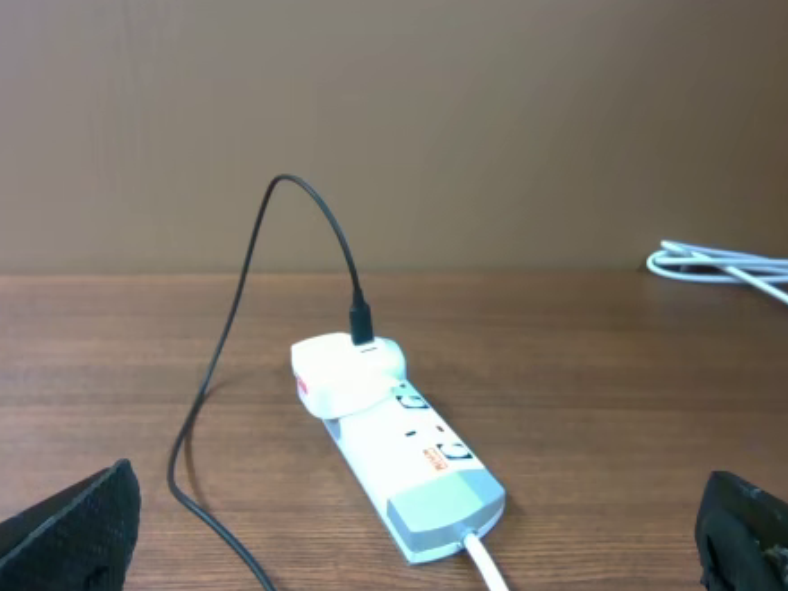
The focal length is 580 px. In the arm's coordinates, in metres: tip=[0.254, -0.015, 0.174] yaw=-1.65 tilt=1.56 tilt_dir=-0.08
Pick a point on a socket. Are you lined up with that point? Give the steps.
Socket: at (398, 448)
Spot straight below the gripper: below the image
Error right in the image ≈ -0.010 m
Error up in the image ≈ 0.202 m
Image right, in the arm's axes = (cos(yaw), sin(yaw)) = (cos(-1.65), sin(-1.65)) = (-0.079, -0.997)
Image up, in the arm's axes = (-sin(yaw), cos(yaw)) = (0.997, -0.079)
Move = error right * image right + error up * image up = -0.010 * (-0.079, -0.997) + 0.202 * (0.997, -0.079) = (0.202, -0.006) m
New position = tip + move = (0.254, -0.015) + (0.202, -0.006) = (0.456, -0.021) m
Length of the move = sqrt(0.202^2 + (-0.006)^2) = 0.202 m
Lined up (within 0.02 m)? 0.202 >= 0.02, so no
